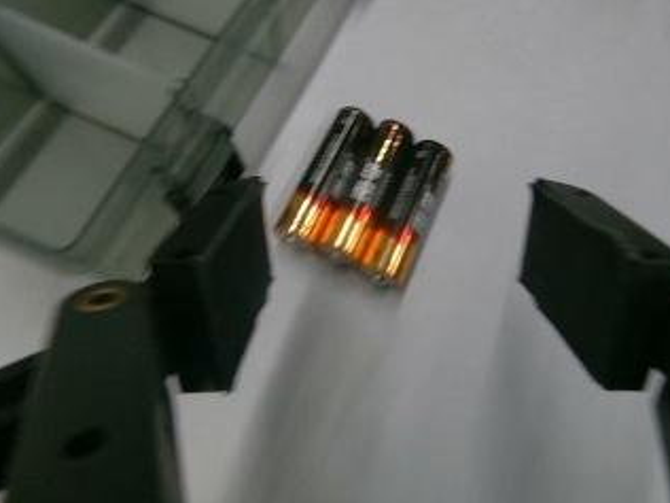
[request] More than 10 centimeters between the camera and the surface at <499, 47>? Write 1 for yes and 0 for no.
[reply] 1
[request] Depth to the surface at <336, 232>, please. In cm, please.
[reply] 13.9
[request] does the surface at <592, 124> exceed 40 centimeters in distance from the camera
Write 1 for yes and 0 for no.
[reply] 0
[request] What distance is the surface at <622, 155> from the camera at? In cm, please.
[reply] 16.7
[request] Report the depth value at the surface at <427, 211>. In cm, please.
[reply] 14.3
[request] What distance is the surface at <541, 393> from the camera at? In cm, please.
[reply] 13.6
